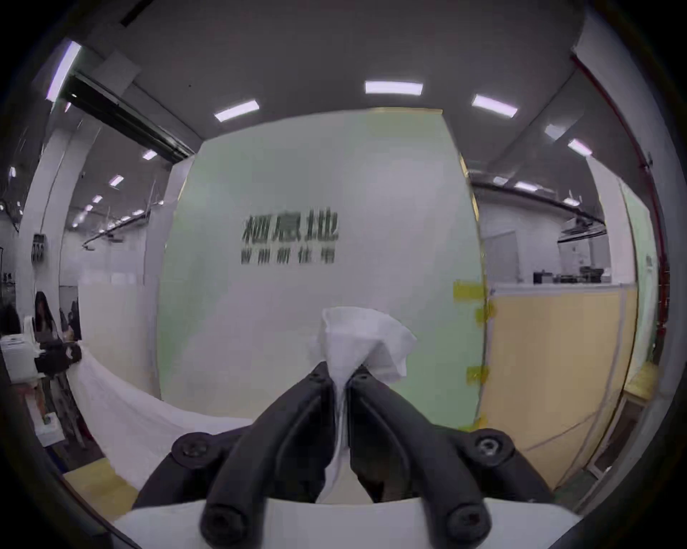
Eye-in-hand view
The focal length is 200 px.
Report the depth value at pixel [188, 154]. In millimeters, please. 2797 millimeters.
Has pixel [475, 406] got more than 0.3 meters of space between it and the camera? Yep.
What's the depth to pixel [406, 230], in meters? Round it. 0.55 meters.
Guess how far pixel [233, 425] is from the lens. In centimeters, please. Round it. 49 centimeters.
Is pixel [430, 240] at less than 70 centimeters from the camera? Yep.
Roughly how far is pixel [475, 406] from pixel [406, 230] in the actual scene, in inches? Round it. 22 inches.
